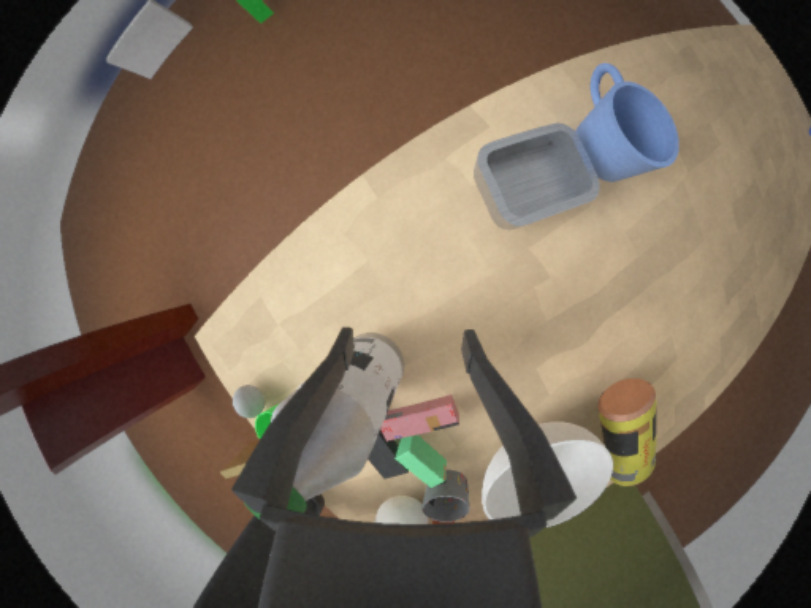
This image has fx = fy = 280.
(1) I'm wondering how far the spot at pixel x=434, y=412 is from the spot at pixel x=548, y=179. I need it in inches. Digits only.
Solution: 9.6
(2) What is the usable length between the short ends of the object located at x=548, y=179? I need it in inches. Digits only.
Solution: 3.2
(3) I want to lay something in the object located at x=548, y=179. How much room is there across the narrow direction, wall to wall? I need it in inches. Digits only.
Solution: 2.2
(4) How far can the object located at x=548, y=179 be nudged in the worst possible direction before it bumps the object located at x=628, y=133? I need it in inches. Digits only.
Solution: 0.6
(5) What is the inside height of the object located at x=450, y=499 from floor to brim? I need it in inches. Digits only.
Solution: 1.7
